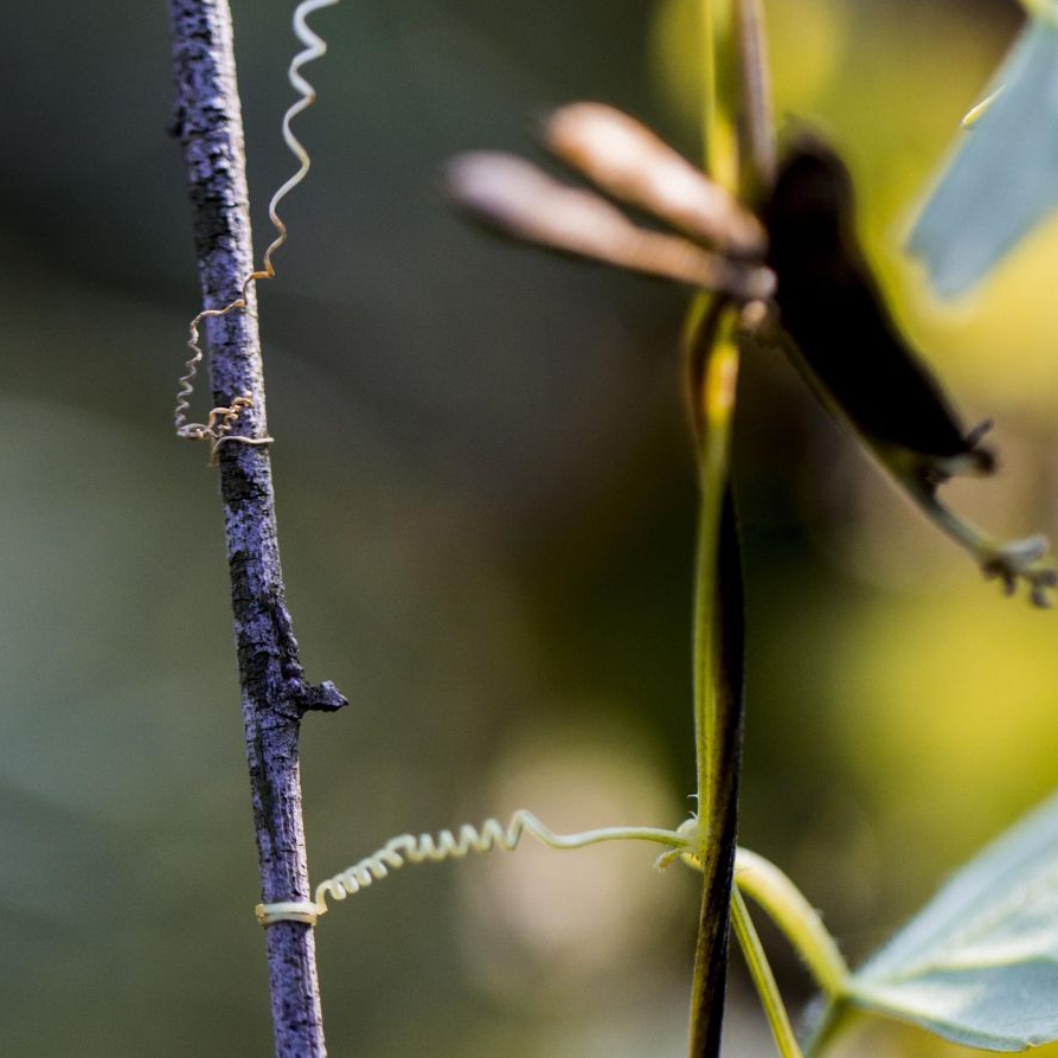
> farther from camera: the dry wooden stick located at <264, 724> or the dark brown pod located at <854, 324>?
The dry wooden stick.
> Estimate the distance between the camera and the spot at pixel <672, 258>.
Estimated at 15.4 cm.
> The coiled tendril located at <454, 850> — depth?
Depth: 21.1 cm.
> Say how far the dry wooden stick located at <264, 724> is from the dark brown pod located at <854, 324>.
They're about 6.9 cm apart.
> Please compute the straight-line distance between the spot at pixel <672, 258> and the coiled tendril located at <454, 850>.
About 7.8 cm.
